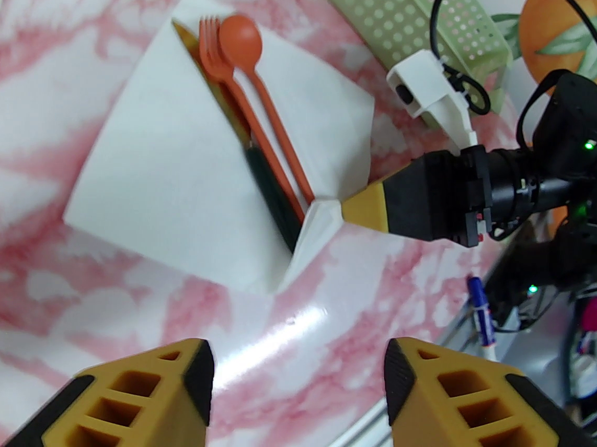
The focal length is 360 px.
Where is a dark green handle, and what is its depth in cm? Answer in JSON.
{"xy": [286, 219], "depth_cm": 23.3}
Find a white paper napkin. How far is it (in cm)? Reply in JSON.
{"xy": [167, 188], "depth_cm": 20.2}
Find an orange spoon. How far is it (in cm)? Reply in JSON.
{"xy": [239, 35], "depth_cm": 23.4}
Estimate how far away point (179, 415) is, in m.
0.059
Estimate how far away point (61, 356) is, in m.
0.141
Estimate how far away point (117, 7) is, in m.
0.208
